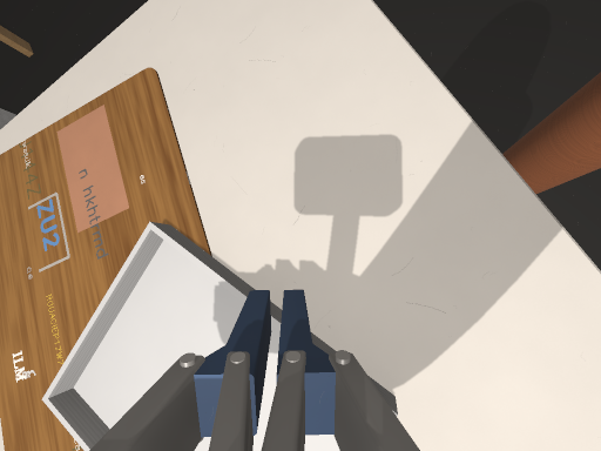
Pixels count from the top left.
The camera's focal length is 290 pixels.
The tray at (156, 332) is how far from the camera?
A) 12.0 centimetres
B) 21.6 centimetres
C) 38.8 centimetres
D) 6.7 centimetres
B) 21.6 centimetres

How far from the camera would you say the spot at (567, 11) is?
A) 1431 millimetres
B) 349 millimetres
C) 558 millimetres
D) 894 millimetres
D) 894 millimetres

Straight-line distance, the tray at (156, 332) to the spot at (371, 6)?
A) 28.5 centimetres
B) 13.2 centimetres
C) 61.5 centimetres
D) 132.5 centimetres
A) 28.5 centimetres

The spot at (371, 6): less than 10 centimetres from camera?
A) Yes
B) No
B) No

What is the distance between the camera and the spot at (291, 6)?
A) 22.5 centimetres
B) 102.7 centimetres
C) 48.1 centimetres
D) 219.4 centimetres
A) 22.5 centimetres

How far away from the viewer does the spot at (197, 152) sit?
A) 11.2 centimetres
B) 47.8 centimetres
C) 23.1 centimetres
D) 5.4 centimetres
C) 23.1 centimetres

